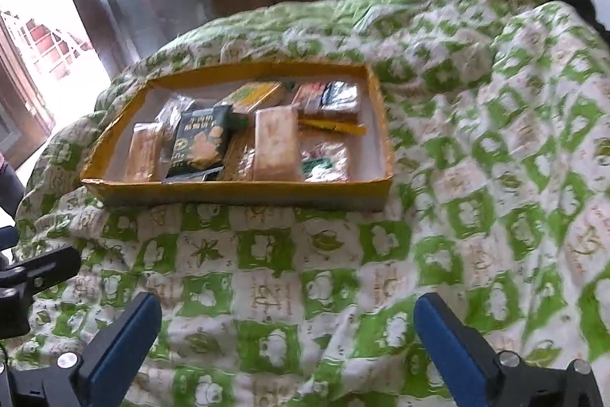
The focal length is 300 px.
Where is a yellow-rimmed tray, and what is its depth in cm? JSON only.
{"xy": [242, 191], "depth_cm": 22.6}
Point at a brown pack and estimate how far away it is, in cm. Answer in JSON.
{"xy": [330, 100], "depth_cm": 28.5}
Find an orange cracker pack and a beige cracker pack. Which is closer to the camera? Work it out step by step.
Orange cracker pack: pixel (144, 149), depth: about 28.4 cm
Beige cracker pack: pixel (275, 144), depth: about 24.9 cm
Comparison: 24.9 < 28.4
Answer: beige cracker pack
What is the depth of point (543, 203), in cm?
16.5
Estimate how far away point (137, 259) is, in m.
0.237
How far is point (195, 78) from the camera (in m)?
0.355
